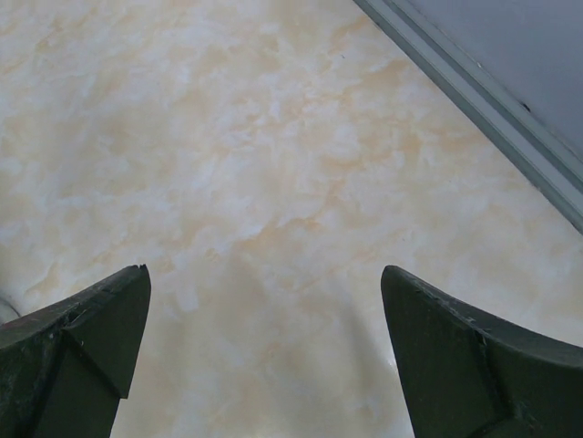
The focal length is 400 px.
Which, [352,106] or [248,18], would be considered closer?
[352,106]

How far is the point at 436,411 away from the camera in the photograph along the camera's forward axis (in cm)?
10.4

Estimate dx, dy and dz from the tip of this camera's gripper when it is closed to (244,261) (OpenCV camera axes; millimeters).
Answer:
(-18, 4, 88)

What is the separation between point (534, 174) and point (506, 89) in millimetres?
105

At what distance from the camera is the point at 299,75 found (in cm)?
28.8

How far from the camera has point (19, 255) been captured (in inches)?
10.18

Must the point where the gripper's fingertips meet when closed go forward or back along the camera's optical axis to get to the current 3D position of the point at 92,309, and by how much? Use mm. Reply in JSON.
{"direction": "back", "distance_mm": 50}

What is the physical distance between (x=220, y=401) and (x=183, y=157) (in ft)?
0.523

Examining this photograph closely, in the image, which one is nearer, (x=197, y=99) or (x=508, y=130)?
(x=508, y=130)

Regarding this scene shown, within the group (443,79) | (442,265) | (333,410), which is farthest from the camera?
(443,79)

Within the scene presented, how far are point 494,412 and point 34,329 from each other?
0.318 ft

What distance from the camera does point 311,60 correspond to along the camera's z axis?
0.292m

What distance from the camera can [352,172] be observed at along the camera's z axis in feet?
0.821

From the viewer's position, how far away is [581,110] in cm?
26.2

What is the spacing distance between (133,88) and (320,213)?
0.606 ft

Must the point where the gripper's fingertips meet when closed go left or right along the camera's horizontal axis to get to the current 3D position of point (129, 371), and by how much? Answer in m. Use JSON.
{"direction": "left", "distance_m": 0.042}

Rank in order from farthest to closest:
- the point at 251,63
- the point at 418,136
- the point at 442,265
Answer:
the point at 251,63
the point at 418,136
the point at 442,265

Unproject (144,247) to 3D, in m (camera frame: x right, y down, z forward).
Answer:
(-0.095, 0.018, 0.249)

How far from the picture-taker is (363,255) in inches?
8.99

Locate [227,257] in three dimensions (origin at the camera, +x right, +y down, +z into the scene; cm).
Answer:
(-3.9, 2.4, 23.9)

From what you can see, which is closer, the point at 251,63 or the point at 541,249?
the point at 541,249

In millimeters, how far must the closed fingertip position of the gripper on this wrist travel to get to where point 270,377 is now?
87

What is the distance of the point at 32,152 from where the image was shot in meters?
0.293

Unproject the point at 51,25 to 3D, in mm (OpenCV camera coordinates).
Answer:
(-222, -179, 351)

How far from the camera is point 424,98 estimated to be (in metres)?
0.266

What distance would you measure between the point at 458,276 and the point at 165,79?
25.1cm

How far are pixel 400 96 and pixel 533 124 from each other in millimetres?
107
